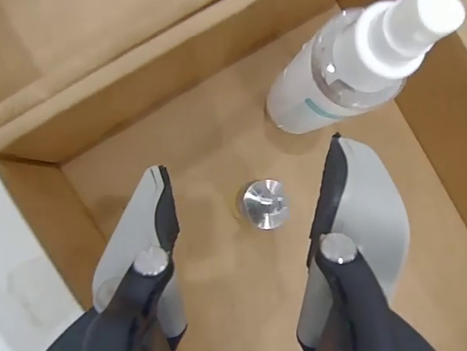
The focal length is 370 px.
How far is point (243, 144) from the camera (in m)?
0.227
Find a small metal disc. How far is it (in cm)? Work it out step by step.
Position in the image: (262, 205)
Opposite edges: (237, 204), (288, 204)
Span in pixels = 288 − 237 = 51 px
Actual span ≈ 2.6 cm
Distance = focal length × actual span / span in pixels = 370 × 2.6 / 51 = 18.9 cm
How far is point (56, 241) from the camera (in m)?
0.158
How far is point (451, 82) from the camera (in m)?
0.196
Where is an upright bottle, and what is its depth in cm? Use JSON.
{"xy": [351, 64], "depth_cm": 12.3}
